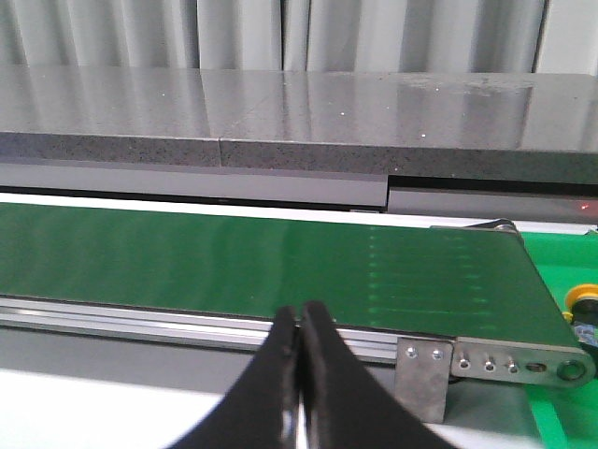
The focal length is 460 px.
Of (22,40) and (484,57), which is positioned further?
(22,40)

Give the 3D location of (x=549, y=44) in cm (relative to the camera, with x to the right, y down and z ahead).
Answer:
(57.9, -38.6, 105.9)

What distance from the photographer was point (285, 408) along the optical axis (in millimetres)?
71

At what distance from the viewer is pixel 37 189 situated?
69.2 cm

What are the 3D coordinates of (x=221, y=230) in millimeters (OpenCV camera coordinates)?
(-68, 15, 423)

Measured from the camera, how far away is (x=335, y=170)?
593mm

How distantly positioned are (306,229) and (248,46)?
0.88 meters

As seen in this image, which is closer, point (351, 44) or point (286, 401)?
point (286, 401)

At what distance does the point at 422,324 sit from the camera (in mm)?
301

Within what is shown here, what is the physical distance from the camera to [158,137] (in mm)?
614

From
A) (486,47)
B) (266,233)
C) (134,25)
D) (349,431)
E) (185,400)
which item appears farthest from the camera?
(134,25)

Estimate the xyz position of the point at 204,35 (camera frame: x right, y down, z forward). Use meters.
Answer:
(-0.235, -0.456, 1.182)

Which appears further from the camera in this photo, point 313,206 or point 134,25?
point 134,25

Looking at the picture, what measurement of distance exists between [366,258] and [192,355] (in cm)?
16.2

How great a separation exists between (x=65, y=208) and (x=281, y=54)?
2.756 ft

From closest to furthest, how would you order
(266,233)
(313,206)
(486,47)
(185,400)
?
1. (185,400)
2. (266,233)
3. (313,206)
4. (486,47)

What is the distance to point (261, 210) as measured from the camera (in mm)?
631

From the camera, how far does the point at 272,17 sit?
112.1 cm

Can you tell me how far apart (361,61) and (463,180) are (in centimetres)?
66.7

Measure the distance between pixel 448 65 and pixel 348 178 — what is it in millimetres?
687

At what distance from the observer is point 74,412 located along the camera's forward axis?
0.33m

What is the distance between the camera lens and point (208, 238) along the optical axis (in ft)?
1.34

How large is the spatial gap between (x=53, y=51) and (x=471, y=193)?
122.9 cm
